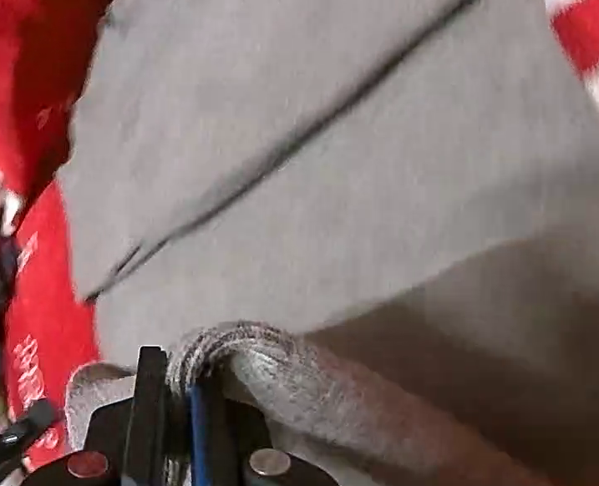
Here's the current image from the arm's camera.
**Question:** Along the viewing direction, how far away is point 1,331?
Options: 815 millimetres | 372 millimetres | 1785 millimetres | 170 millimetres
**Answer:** 815 millimetres

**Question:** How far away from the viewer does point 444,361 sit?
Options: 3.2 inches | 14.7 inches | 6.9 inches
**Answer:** 6.9 inches

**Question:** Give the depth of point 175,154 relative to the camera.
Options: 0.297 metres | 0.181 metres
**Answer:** 0.297 metres

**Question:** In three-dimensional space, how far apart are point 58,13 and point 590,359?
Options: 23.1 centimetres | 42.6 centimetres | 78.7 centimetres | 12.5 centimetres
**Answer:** 42.6 centimetres

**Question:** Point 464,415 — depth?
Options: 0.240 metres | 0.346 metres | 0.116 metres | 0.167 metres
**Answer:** 0.167 metres

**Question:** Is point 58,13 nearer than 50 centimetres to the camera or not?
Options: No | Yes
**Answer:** Yes

